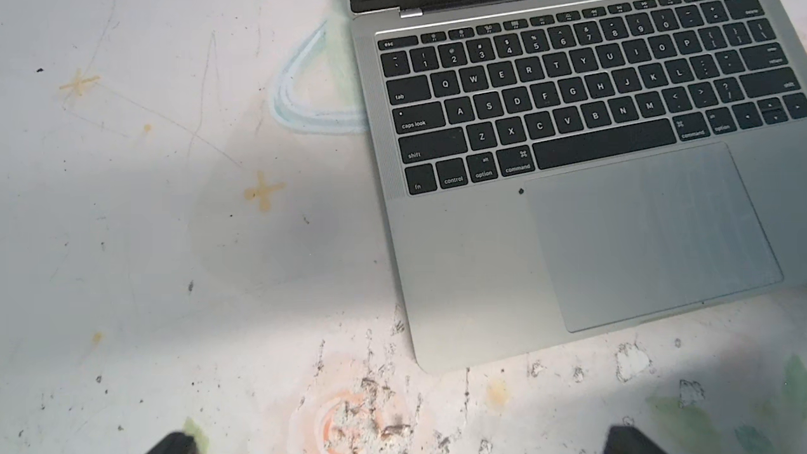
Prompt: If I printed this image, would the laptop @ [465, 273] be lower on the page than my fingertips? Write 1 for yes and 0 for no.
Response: 0.

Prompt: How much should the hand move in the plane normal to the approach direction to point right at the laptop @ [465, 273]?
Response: Right by 35 mm, down by 61 mm.

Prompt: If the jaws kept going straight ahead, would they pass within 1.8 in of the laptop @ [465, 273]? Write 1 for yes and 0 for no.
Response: 0

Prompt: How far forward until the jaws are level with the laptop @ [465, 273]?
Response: ~136 mm.

